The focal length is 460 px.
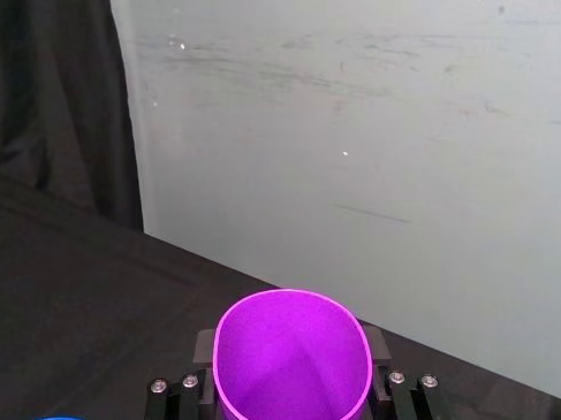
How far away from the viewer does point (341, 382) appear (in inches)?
7.20

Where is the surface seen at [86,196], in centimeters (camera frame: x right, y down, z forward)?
(-39.1, -2.8, 89.7)

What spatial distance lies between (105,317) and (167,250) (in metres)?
0.122

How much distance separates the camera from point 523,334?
0.648m

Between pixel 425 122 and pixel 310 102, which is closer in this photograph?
pixel 425 122

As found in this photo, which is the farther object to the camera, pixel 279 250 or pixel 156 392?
pixel 279 250

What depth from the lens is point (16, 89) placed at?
765 mm

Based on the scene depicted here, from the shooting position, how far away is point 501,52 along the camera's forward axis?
532mm

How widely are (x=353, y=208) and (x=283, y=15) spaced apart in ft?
1.007

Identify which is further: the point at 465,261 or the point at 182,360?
the point at 465,261

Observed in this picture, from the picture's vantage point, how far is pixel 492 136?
571 millimetres

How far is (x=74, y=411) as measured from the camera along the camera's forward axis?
32.0 centimetres

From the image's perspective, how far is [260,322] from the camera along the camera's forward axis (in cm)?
18.5

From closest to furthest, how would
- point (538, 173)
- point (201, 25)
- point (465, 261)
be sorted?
point (538, 173), point (465, 261), point (201, 25)

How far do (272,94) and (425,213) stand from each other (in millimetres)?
295

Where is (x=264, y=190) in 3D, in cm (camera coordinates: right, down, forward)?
(-2.9, -3.4, 79.7)

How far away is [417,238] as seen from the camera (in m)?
0.678

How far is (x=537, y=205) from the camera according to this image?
57.3 cm

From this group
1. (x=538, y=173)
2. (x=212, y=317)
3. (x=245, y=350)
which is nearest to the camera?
(x=245, y=350)

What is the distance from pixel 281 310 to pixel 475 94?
1.582ft

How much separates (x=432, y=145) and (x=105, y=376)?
0.483 meters

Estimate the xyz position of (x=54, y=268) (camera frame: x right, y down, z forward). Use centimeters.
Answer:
(-24.6, 6.4, 48.2)

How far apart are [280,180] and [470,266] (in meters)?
0.321
